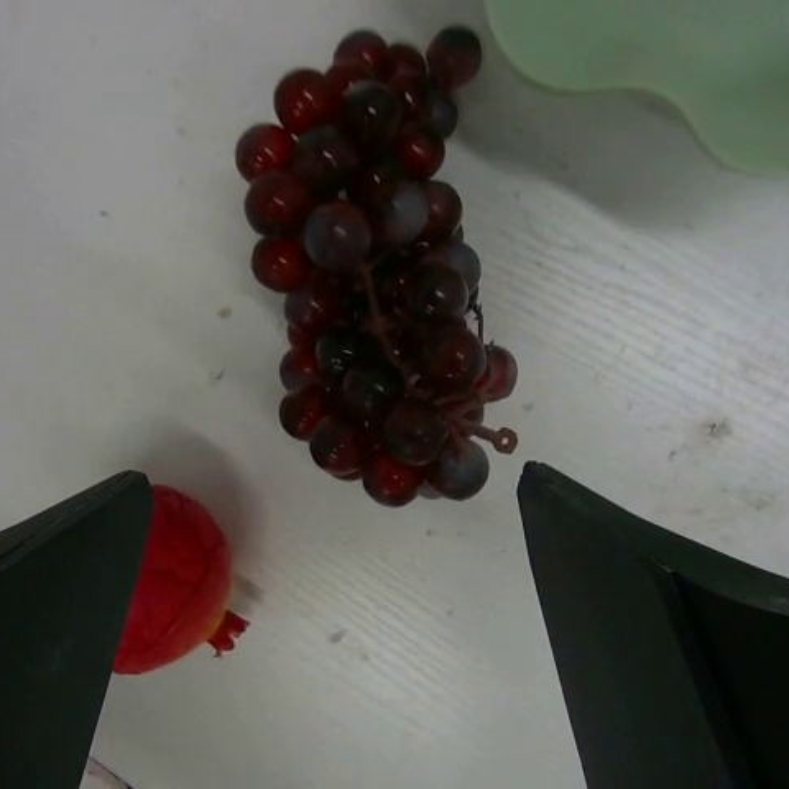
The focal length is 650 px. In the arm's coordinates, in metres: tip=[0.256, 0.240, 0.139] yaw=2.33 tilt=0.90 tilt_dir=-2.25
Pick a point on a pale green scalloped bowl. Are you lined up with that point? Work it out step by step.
Pale green scalloped bowl: pixel (773, 78)
Going straight down, the gripper lands at: (369, 462)
Error right in the image ~ 0.136 m
Error up in the image ~ 0.127 m
Image right, in the arm's axes = (cos(yaw), sin(yaw)) = (cos(2.33), sin(2.33)) = (-0.688, 0.725)
Image up, in the arm's axes = (-sin(yaw), cos(yaw)) = (-0.725, -0.688)
Move = error right * image right + error up * image up = 0.136 * (-0.688, 0.725) + 0.127 * (-0.725, -0.688) = (-0.186, 0.011) m
New position = tip + move = (0.256, 0.240) + (-0.186, 0.011) = (0.070, 0.251) m
Length of the move = sqrt((-0.186)**2 + 0.011**2) = 0.186 m
Lined up (within 0.02 m)? 0.186 >= 0.02, so no
